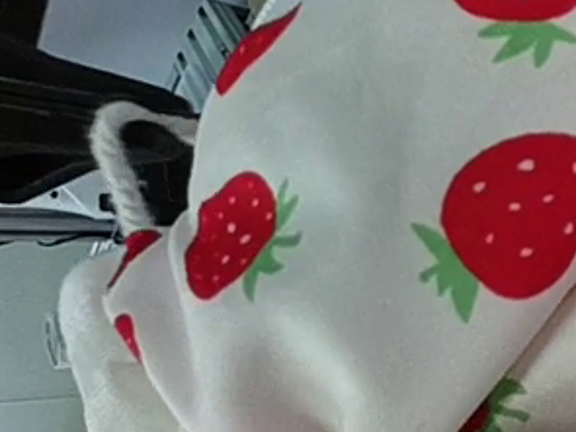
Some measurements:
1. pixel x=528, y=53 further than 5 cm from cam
Yes.
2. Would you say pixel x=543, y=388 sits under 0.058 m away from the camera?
No.
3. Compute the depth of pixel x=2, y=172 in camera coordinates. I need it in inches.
The distance between the lens and pixel x=2, y=172 is 6.8 in.
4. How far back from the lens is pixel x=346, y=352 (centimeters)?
Pixel x=346, y=352 appears at a camera distance of 8.0 cm.
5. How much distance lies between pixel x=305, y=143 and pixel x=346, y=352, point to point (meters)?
The vector from pixel x=305, y=143 to pixel x=346, y=352 has a length of 0.030 m.
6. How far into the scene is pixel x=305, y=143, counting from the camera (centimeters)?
Pixel x=305, y=143 sits 9.2 cm from the camera.
